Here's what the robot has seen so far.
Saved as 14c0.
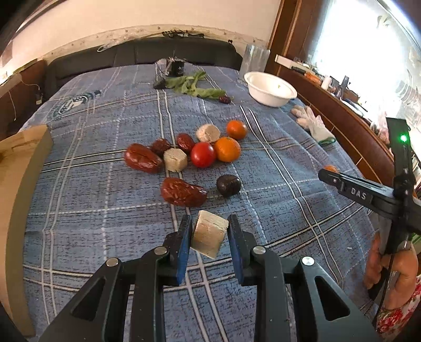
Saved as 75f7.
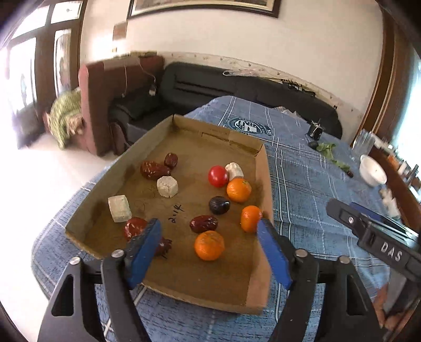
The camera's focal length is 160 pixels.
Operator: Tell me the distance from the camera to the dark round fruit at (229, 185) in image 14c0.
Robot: 16.8 centimetres.
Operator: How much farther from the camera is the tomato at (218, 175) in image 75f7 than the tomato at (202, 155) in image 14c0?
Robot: 4.7 centimetres.
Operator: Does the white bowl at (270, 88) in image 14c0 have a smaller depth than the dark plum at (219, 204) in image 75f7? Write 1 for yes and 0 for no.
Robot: 0
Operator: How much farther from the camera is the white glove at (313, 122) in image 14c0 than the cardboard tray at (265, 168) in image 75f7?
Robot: 5.6 centimetres.
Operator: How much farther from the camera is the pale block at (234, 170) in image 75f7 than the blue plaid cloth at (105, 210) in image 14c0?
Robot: 10.5 centimetres.
